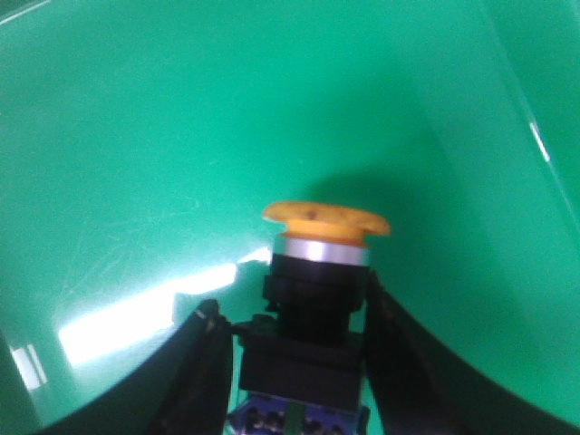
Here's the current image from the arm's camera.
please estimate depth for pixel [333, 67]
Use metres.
It's about 0.156 m away.
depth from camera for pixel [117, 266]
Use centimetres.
It's about 15.8 cm away.
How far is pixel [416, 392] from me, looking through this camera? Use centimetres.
Roughly 7.6 cm.
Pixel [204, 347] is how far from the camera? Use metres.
About 0.089 m.
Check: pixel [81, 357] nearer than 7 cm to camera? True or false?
False
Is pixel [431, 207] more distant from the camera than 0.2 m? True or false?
False
